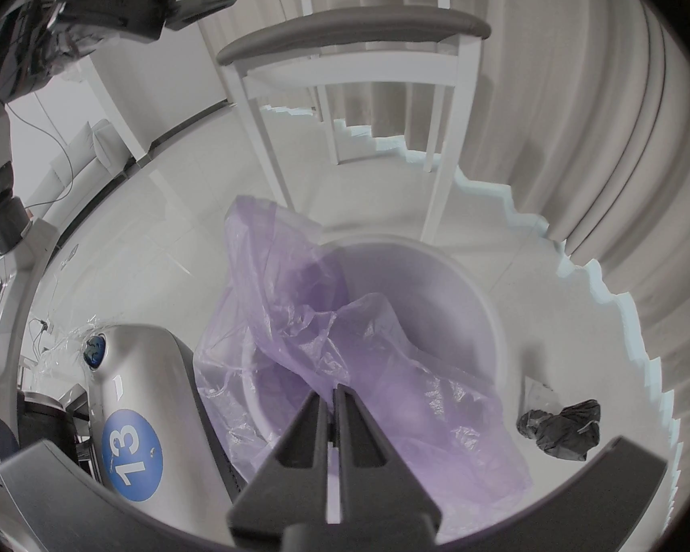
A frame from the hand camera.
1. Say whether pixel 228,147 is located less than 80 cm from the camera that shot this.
nope
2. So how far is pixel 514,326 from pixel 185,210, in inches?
46.5
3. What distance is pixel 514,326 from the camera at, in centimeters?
36.9
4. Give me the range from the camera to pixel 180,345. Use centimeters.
21.2
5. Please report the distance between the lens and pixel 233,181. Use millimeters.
777
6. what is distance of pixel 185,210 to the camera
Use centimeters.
73.1
